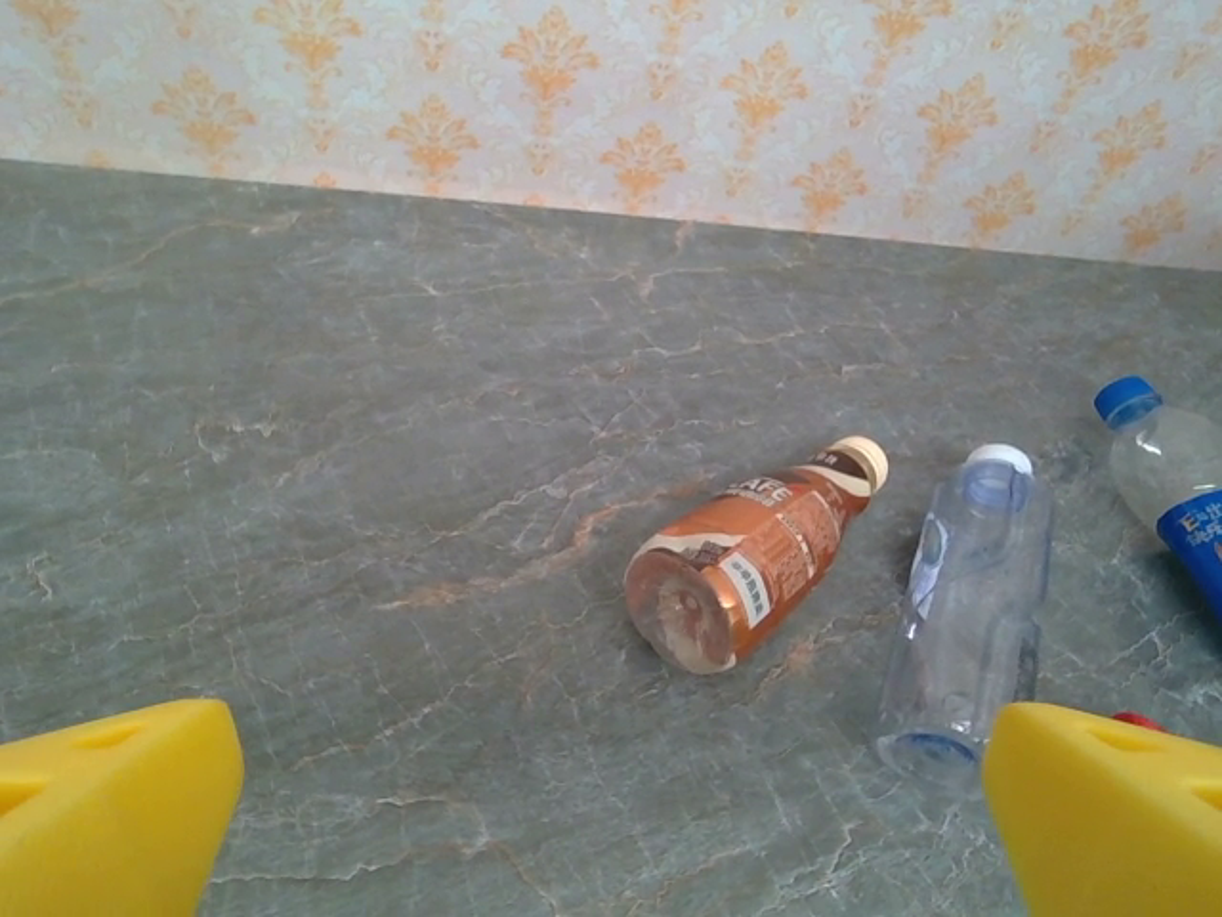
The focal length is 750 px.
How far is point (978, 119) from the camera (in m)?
0.523
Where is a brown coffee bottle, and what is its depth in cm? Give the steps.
Location: (755, 570)
Opposite edges: (714, 495), (810, 591)
Apparent size = sqrt((810 - 714)**2 + (591 - 495)**2) = 136 px
Actual size ~ 5.5 cm
Distance = focal length * actual size / apparent size = 750 * 5.5 / 136 = 30.3 cm
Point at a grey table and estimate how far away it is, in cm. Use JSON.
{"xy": [344, 383], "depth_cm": 39.2}
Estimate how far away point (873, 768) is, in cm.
30.9
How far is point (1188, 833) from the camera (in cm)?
6.4
